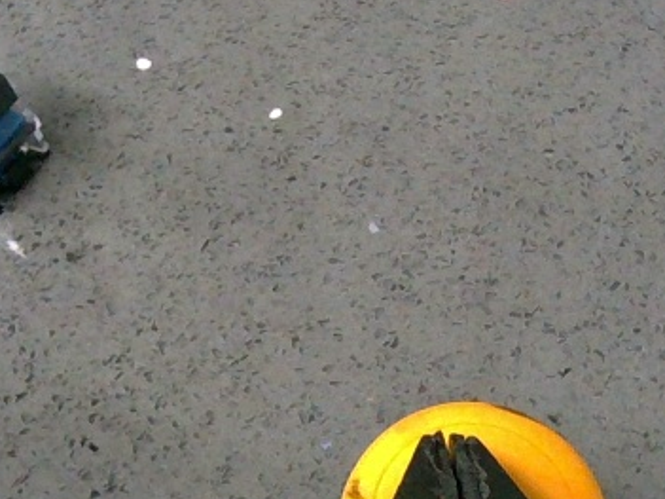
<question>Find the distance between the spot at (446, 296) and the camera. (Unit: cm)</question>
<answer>21.3 centimeters</answer>
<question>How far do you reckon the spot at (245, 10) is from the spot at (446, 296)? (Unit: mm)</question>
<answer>146 millimeters</answer>
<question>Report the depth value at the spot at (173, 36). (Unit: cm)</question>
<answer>28.7 centimeters</answer>
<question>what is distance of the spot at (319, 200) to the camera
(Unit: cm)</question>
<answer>23.7 centimeters</answer>
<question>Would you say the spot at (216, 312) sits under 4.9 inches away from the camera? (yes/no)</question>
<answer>No</answer>
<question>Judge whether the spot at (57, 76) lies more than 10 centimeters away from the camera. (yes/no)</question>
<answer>Yes</answer>
